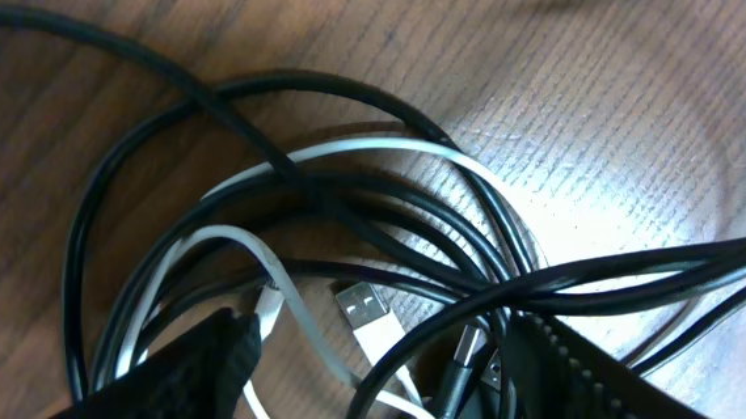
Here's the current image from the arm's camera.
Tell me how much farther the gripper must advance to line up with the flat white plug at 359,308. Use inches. 1.3in
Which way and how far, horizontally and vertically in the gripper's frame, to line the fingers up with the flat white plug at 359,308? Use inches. left 0.3in; down 0.9in
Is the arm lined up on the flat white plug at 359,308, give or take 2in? yes
